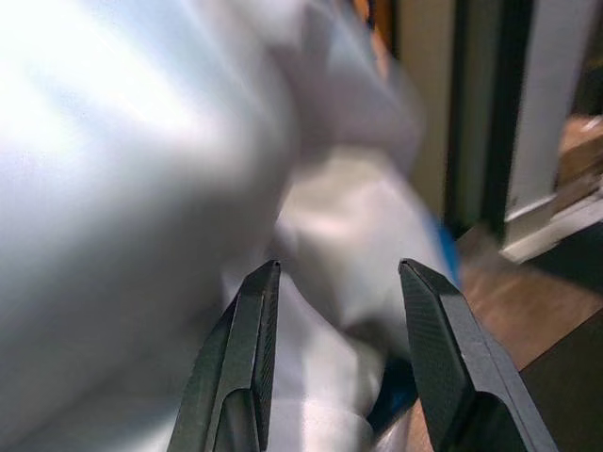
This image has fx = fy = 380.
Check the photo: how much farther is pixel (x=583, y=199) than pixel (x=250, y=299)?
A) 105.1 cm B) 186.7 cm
A
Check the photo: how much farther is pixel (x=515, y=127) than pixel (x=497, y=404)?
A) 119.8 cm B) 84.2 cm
B
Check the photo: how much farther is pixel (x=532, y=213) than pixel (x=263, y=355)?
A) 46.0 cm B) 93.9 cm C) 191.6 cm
B
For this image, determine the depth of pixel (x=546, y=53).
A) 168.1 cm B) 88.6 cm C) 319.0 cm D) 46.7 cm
B
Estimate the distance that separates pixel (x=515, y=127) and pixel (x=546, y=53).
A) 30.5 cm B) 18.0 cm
B
